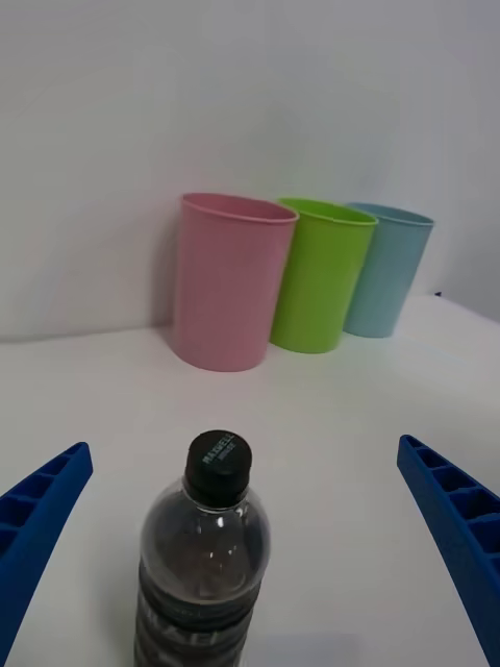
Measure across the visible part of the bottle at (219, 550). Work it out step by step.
Physical size: about 6.6 cm
Edge pixels: (139, 546), (268, 554)
Size in pixels = sqrt((268 - 139)^2 + (554 - 546)^2) = 129 px
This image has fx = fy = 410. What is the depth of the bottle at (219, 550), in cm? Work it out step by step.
Distance = focal length * physical size / size in pixels = 410 * 6.6 / 129 = 21.0 cm
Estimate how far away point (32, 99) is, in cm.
46.4
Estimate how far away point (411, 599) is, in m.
0.322
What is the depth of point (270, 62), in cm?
58.3
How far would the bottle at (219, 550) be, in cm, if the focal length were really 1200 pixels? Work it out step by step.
Distance = focal length * physical size / size in pixels = 1200 * 6.6 / 129 = 61.4 cm
